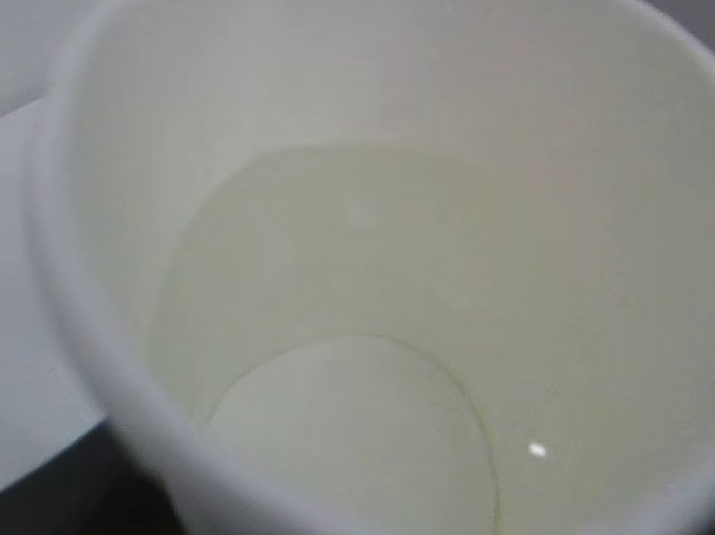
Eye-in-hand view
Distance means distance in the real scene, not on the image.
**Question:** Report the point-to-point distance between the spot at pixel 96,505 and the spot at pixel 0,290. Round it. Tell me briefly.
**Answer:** Close to 30 cm.

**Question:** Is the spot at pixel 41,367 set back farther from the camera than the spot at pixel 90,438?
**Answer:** yes

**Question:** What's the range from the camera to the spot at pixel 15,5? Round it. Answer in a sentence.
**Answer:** That's 43 cm.

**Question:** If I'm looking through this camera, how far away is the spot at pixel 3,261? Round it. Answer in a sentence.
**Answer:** Its depth is about 34 cm.

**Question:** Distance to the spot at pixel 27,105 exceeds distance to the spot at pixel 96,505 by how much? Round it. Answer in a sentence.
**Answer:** The spot at pixel 27,105 sits 40 cm further back.

